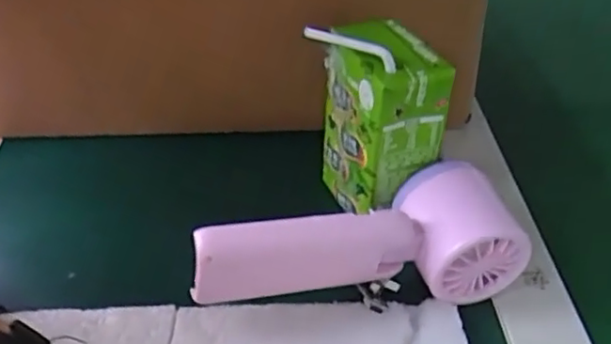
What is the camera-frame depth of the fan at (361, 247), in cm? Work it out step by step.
Edge pixels: (192, 234), (527, 234)
Actual size across the view ≈ 16.6 cm
Apparent size = 527 − 192 = 335 px
Focal length ≈ 630 px
Distance = focal length × actual size / apparent size = 630 × 16.6 / 335 = 31.2 cm
